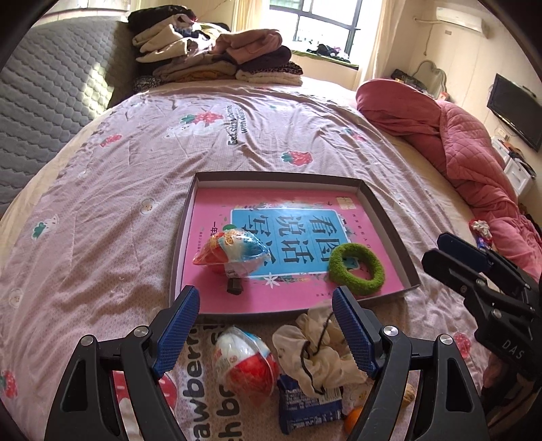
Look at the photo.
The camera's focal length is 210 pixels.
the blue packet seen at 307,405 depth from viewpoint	13.7 cm
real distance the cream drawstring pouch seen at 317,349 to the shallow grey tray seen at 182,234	20.0 cm
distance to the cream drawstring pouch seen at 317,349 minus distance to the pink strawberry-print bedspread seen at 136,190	-15.8 cm
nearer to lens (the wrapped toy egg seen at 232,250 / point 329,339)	Point 329,339
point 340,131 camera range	55.2 cm
